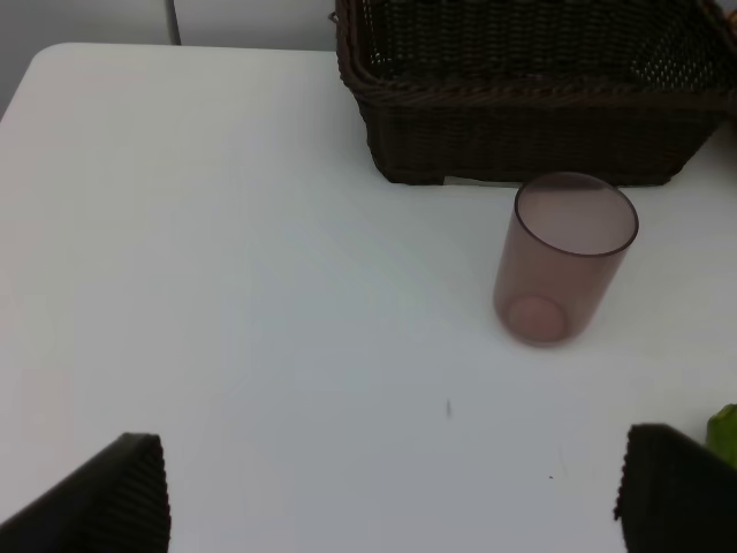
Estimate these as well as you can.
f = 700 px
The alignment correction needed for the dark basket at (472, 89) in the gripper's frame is 6.2 cm to the right and 1.2 cm up.
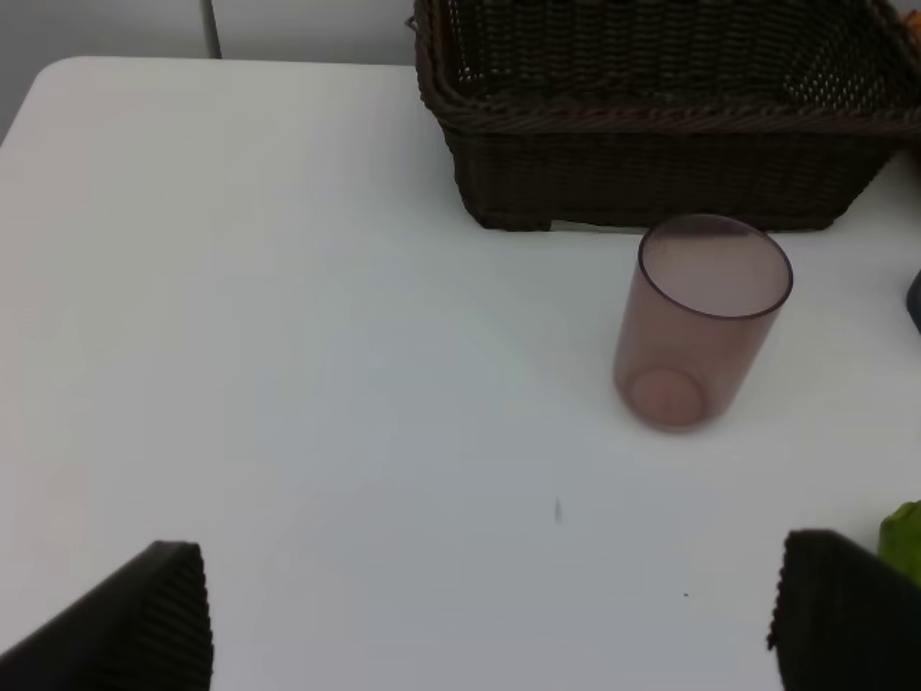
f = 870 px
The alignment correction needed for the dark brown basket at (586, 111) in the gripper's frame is 6.0 cm to the right and 1.1 cm up.
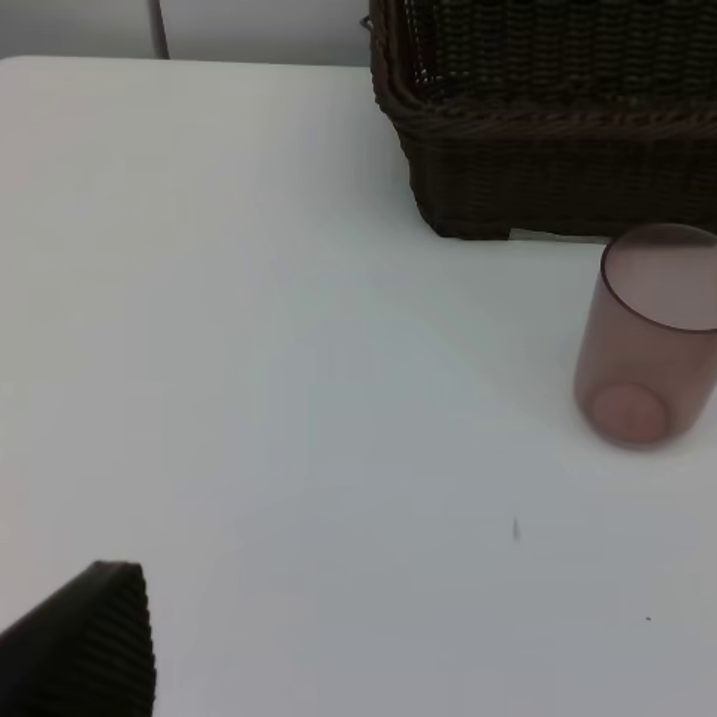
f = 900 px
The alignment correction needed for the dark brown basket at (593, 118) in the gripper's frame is 8.6 cm to the right and 1.0 cm up.
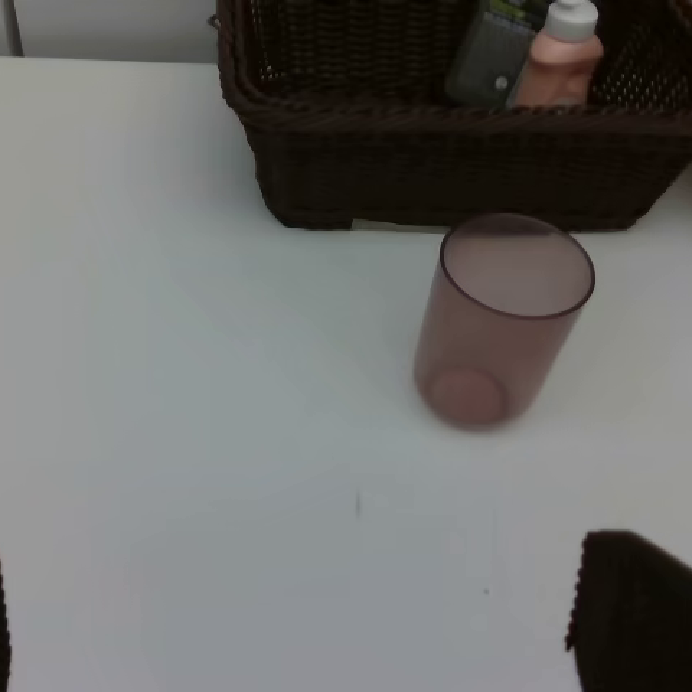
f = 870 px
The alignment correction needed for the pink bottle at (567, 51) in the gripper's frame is 16.7 cm to the right and 3.7 cm up.
